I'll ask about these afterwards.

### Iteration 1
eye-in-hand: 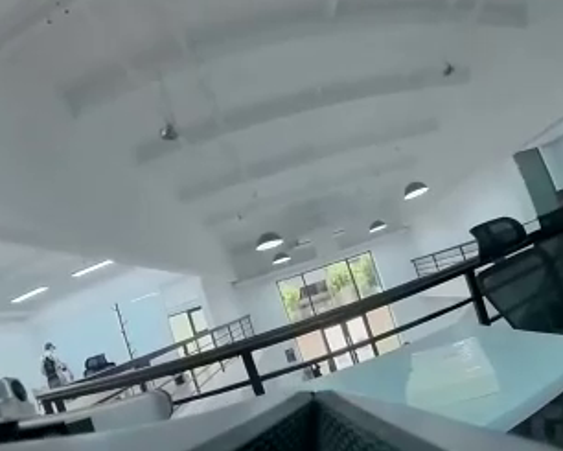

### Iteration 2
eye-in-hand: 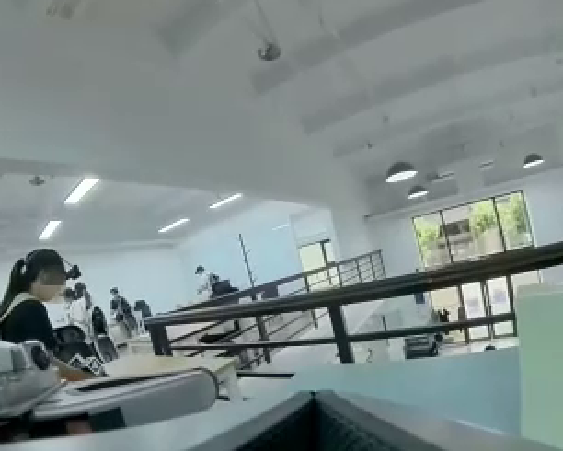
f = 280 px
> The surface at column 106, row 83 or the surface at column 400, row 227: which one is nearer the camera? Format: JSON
{"estimate": "surface at column 106, row 83"}
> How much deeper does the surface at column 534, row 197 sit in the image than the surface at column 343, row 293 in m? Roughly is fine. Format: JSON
{"estimate_m": 4.2}
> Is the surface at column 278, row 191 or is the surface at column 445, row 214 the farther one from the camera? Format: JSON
{"estimate": "surface at column 445, row 214"}
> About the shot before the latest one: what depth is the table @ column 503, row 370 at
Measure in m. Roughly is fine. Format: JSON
{"estimate_m": 0.6}
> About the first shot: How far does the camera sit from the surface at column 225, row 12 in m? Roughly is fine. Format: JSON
{"estimate_m": 2.3}
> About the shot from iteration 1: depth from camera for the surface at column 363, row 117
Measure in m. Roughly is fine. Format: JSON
{"estimate_m": 4.7}
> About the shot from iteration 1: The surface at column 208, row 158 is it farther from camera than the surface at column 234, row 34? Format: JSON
{"estimate": true}
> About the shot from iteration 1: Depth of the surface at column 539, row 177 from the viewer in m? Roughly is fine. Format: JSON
{"estimate_m": 4.0}
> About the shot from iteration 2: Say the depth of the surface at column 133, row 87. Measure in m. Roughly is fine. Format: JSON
{"estimate_m": 2.5}
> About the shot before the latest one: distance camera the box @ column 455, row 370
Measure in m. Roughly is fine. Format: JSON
{"estimate_m": 0.6}
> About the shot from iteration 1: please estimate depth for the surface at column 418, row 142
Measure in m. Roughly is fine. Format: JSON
{"estimate_m": 5.9}
